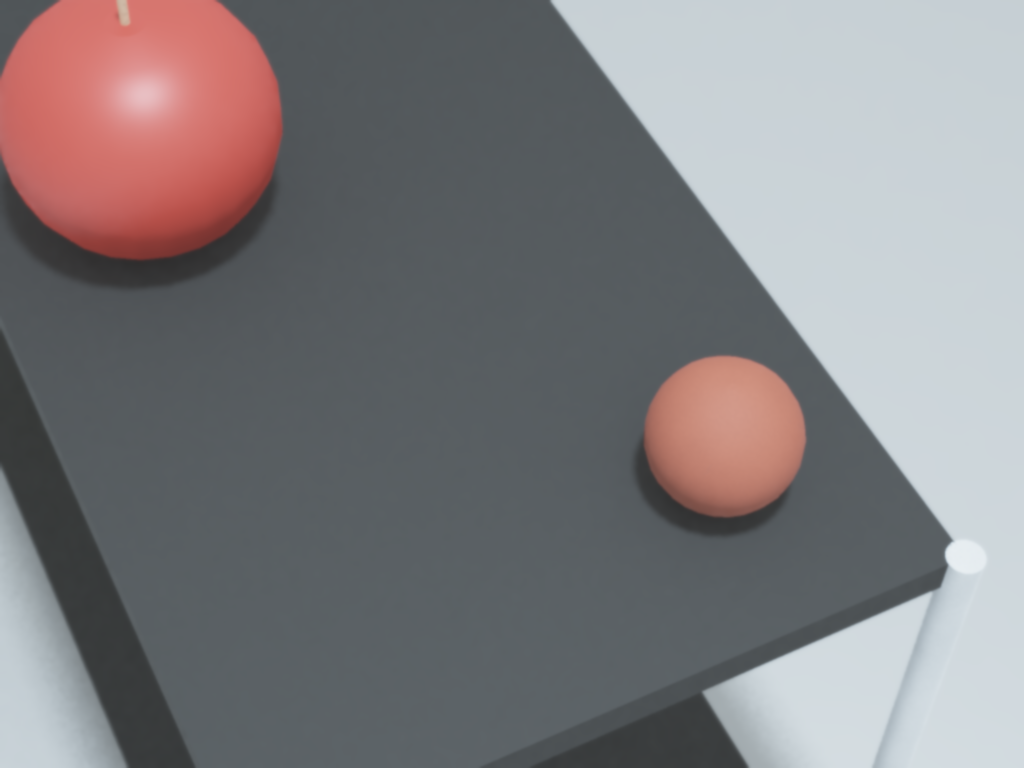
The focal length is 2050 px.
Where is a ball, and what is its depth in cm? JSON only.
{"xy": [724, 436], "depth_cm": 49.0}
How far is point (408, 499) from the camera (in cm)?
52.0
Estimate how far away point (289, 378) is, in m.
0.543
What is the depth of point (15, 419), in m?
0.797
